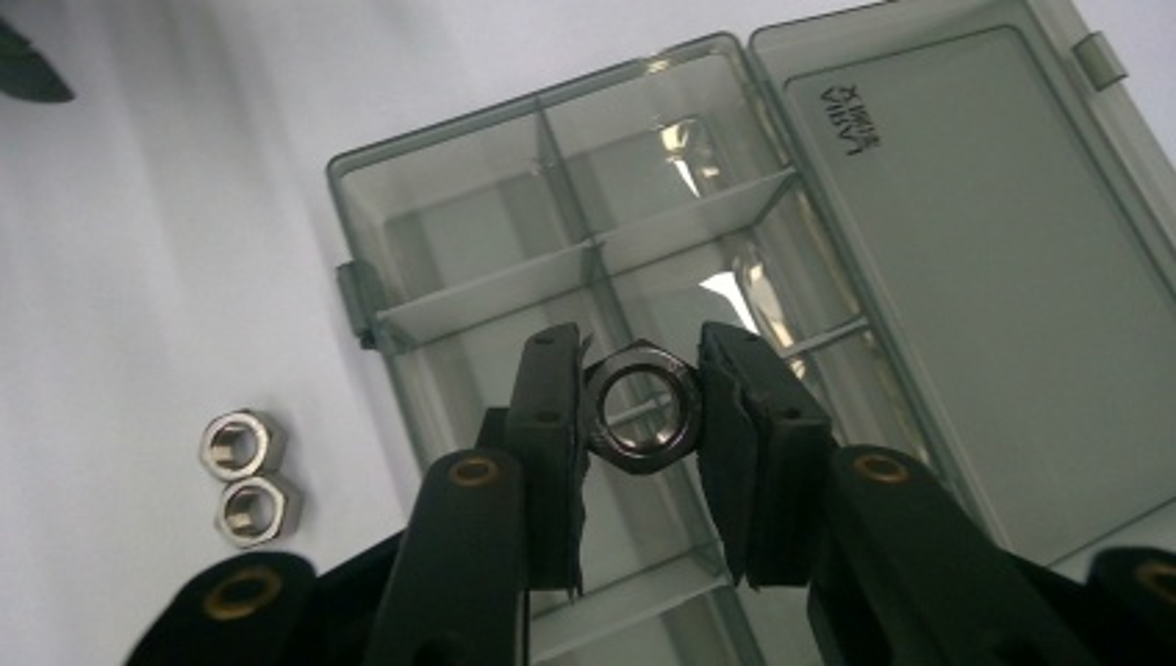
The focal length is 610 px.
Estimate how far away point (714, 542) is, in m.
0.195
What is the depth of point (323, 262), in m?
0.211
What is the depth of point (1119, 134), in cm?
22.3
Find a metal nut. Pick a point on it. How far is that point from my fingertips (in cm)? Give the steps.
Where the fingertips would meet: pixel (634, 368), depth ≈ 11.2 cm
Metal nut: pixel (242, 442), depth ≈ 19.6 cm
Ahead = object depth - fingertip depth = 19.6 - 11.2 = 8.4 cm
Right of the fingertips ≈ -12.2 cm
Down from the fingertips ≈ 2.9 cm
Total distance = √(ahead² + right² + down²) = √(8.4² + (-12.2)² + 2.9²) = 15.1 cm
